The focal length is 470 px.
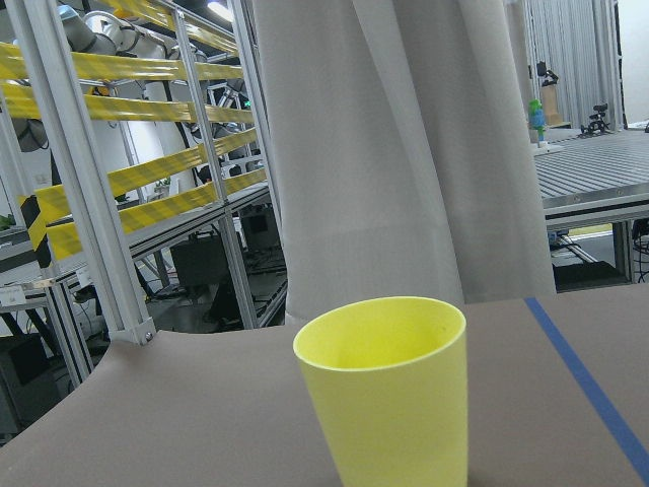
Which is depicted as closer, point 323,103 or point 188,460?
point 188,460

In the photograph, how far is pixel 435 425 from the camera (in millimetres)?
192

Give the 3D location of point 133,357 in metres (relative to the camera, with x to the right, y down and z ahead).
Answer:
(-0.200, 0.117, 0.493)

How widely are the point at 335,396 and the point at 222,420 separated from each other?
179mm

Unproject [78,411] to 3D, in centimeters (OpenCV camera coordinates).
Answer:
(-20.7, 14.0, 39.6)

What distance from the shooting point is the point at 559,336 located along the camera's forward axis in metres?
0.361

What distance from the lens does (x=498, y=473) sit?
0.783 feet

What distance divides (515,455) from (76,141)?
1.517ft

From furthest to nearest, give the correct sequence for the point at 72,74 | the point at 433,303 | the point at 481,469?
the point at 72,74 > the point at 481,469 > the point at 433,303

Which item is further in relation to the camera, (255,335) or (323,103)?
(323,103)

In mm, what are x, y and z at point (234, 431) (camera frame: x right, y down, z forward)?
(-62, 128, 323)

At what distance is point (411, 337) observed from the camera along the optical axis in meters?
0.233

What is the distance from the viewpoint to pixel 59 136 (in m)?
0.476

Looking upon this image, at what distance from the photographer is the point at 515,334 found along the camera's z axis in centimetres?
37.9

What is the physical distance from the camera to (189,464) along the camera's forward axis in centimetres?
29.8

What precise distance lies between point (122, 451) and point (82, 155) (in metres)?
0.290

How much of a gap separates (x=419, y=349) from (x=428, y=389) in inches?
1.87

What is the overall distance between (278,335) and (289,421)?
0.493 feet

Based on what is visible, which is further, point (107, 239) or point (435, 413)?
point (107, 239)

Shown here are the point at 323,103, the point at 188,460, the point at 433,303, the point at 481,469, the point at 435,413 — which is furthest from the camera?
the point at 323,103

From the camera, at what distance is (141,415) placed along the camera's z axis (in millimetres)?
368

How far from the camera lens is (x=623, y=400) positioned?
27.5 cm

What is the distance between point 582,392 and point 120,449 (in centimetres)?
30.9
